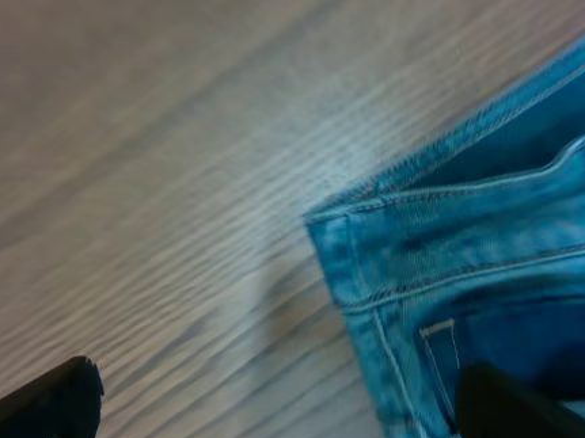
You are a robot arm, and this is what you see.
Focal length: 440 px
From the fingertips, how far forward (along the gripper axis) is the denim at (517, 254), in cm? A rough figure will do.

about 6 centimeters

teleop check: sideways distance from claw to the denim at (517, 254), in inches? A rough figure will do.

3 inches right

